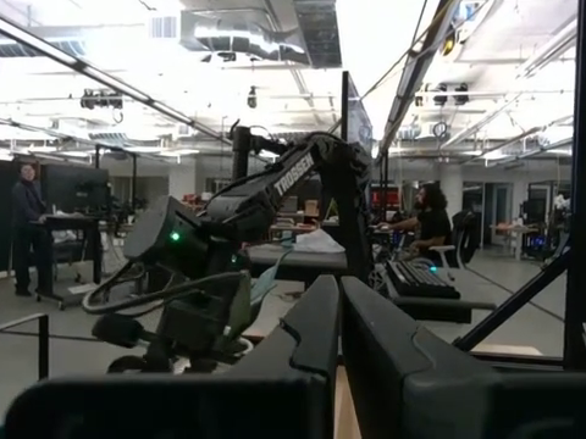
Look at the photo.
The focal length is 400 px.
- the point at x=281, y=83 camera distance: 16.6 ft
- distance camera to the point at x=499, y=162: 16.7 ft
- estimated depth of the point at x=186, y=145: 17.7 ft
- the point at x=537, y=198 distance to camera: 16.2 ft
